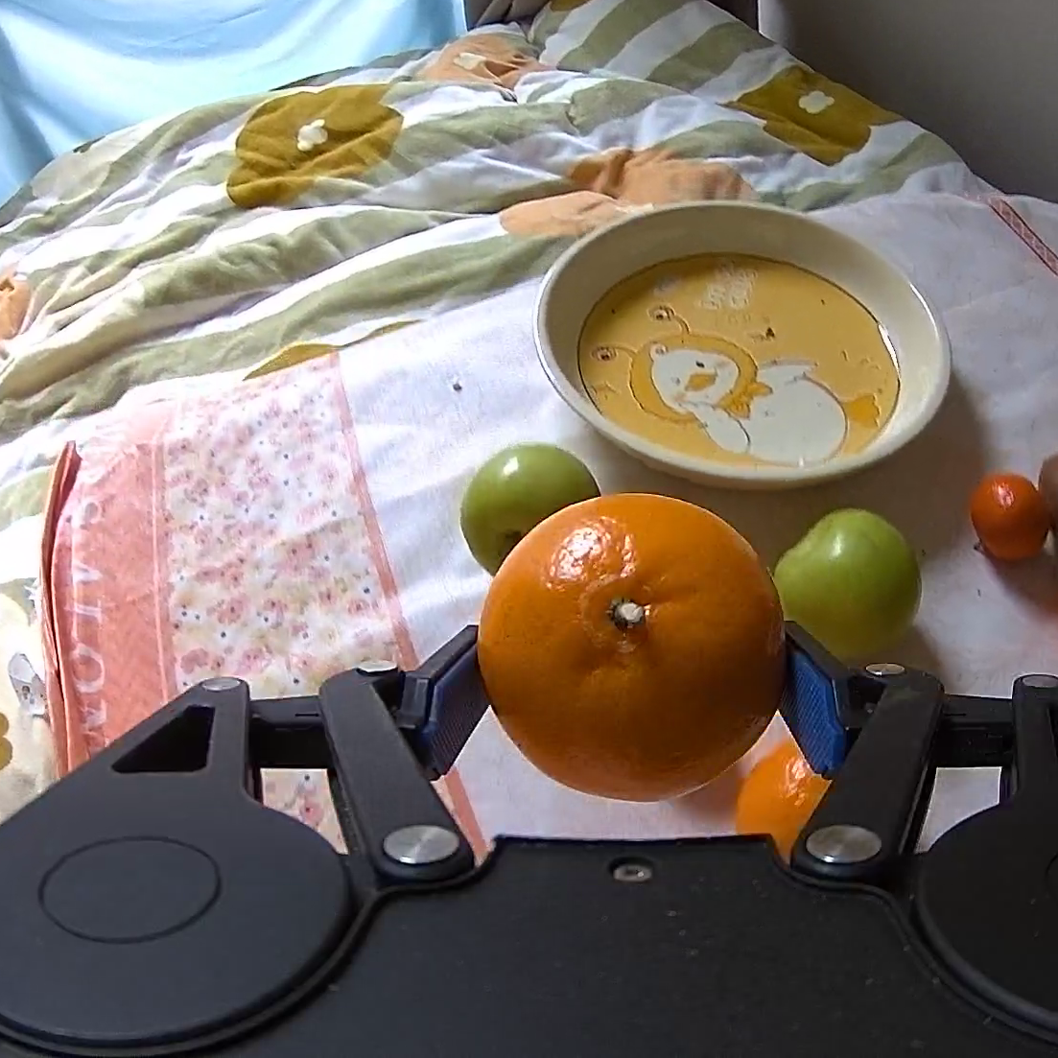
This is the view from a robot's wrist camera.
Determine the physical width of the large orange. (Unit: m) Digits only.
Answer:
0.054
